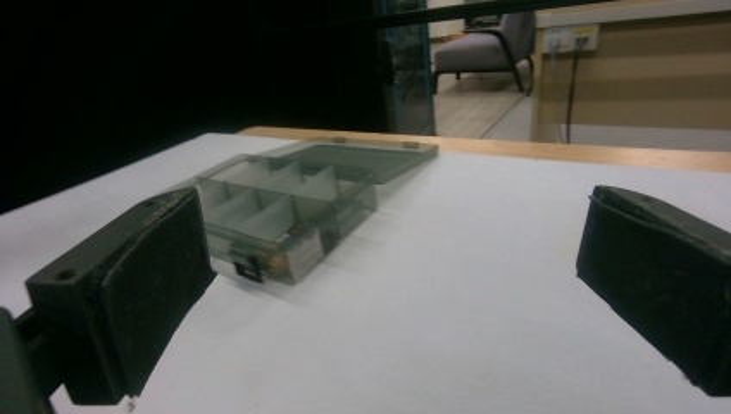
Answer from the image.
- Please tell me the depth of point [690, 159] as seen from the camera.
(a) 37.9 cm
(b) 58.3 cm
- (a)
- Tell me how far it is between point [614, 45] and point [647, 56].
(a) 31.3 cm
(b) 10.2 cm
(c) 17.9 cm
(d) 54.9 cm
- (b)
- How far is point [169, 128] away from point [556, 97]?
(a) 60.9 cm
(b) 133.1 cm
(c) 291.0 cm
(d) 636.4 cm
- (b)
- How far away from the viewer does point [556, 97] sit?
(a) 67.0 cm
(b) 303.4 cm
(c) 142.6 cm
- (c)
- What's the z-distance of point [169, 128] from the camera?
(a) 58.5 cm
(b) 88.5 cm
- (b)
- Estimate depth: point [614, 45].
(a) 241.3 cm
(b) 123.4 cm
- (b)
